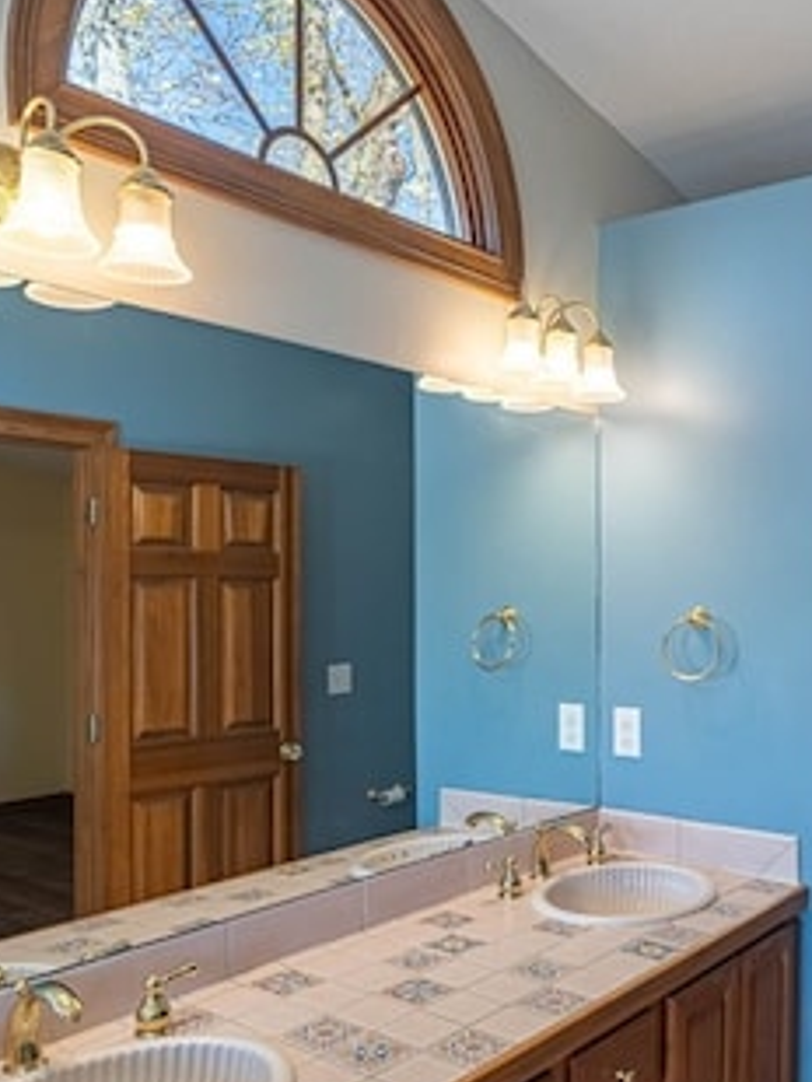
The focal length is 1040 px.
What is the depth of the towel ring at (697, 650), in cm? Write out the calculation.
Edge pixels: (697, 605), (697, 685)
Physical span: about 19.2 cm
Apparent span = 685 - 605 = 80 px
Depth = focal length * physical span / apparent span = 1040 * 19.2 / 80 = 249.6 cm
